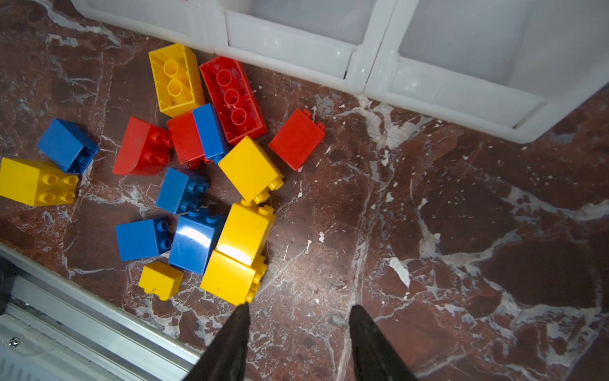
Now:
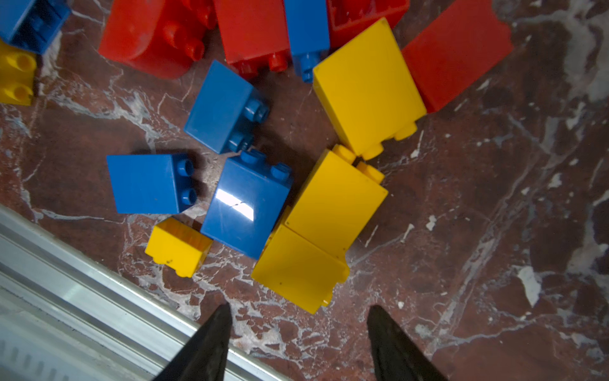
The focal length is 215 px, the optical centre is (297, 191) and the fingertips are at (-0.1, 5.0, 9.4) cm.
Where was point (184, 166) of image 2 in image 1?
[161, 225]
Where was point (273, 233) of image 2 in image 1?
[210, 256]
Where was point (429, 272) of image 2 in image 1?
[330, 272]
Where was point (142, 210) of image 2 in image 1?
[136, 256]
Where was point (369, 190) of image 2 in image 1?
[259, 221]
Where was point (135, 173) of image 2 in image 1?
[132, 233]
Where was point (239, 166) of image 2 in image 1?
[187, 220]
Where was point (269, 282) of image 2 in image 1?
[211, 289]
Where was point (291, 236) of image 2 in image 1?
[220, 256]
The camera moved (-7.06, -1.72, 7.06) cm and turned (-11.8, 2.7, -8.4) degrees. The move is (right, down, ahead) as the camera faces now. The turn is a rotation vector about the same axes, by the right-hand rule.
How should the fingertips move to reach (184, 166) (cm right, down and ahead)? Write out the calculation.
In image 1: (161, 225)
Lens distortion: small
With the camera's turn undone = (161, 225) rotated by (11.8, -2.7, 8.4) degrees = (146, 159)
Shift in x = 146 - 184 = -38 px
Pixels from centre = 146 - 297 = -151 px
Depth = (focal length * move right - pixels from centre * move ahead) / shift = (215 * (-7.06) - (-151) * 7.06) / (-38) = (-1517.9 - (-1066.06)) / (-38) = -451.84 / (-38) = 11.9 cm
Right of the camera = (x - centre x) * depth / focal length = (184 - 297) * 11.9 / 215 = -6.3 cm
Down from the camera = (y - centre y) * depth / focal length = (166 - 191) * 11.9 / 215 = -1.4 cm
Offset = (right, down, depth) - fingertips = (-6.3, -1.4, 11.9) - (-0.1, 5.0, 9.4) = (-6.2, -6.4, 2.5) cm
Would closing now pinch that exact spot? no
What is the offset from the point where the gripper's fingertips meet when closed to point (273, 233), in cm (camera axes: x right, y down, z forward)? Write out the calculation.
In image 1: (210, 256)
Lens distortion: small
With the camera's turn undone = (210, 256) rotated by (11.8, -2.7, 8.4) degrees = (196, 197)
Shift in x = 196 - 273 = -77 px
Pixels from centre = 196 - 297 = -101 px
Depth = (focal length * move right - pixels from centre * move ahead) / shift = (215 * (-7.06) - (-101) * 7.06) / (-77) = (-1517.9 - (-713.06)) / (-77) = -804.84 / (-77) = 10.5 cm
Right of the camera: about -1.1 cm
Down from the camera: about 1.9 cm
Offset = (right, down, depth) - fingertips = (-1.1, 1.9, 10.5) - (-0.1, 5.0, 9.4) = (-1.0, -3.1, 1.1) cm
Would closing now pinch that exact spot? no
